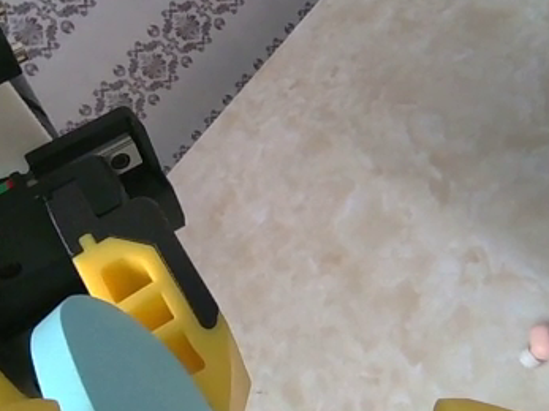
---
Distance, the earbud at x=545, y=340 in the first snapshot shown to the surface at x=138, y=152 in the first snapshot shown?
Around 0.292 m
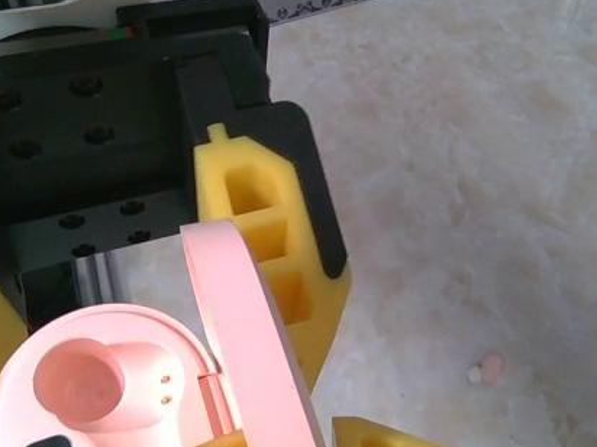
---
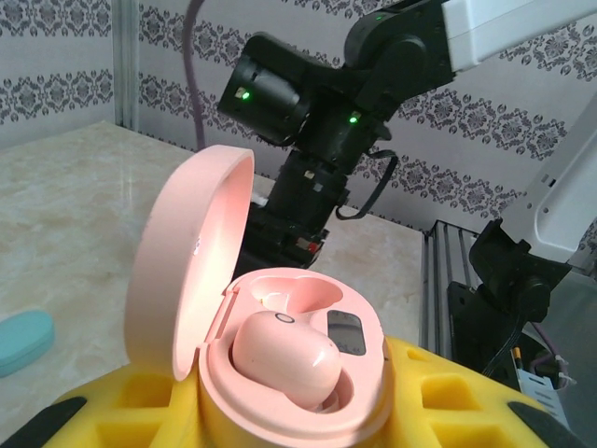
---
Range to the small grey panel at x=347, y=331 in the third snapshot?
Around 0.084 m
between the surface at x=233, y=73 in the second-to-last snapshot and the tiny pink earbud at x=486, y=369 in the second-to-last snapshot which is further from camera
The tiny pink earbud at x=486, y=369 in the second-to-last snapshot
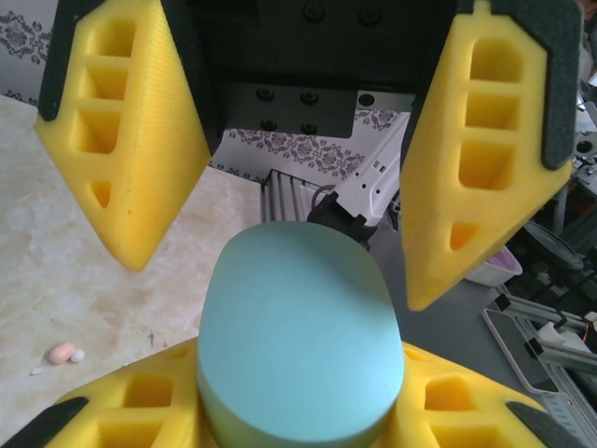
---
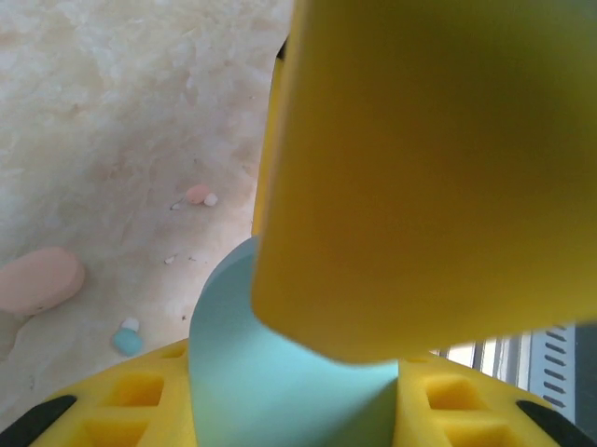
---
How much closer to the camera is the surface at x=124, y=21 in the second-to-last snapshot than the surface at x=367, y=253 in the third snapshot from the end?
0.493 m
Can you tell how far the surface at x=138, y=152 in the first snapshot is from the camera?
Around 0.183 m
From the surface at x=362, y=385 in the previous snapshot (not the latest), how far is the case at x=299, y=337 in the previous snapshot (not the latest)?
Around 0.014 m
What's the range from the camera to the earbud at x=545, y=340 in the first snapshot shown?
Around 0.374 m
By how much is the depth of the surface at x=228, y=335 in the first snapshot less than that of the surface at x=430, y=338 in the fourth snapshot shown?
0.444 m
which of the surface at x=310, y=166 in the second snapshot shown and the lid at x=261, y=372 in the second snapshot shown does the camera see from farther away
The surface at x=310, y=166 in the second snapshot shown
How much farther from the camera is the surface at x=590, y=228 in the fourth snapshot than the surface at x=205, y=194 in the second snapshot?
2.204 m
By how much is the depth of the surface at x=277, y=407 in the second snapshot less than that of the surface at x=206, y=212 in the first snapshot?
0.574 m
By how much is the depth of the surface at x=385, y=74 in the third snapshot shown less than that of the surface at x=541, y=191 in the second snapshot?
0.252 m
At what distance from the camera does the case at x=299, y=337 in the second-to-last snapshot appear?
Around 0.068 m
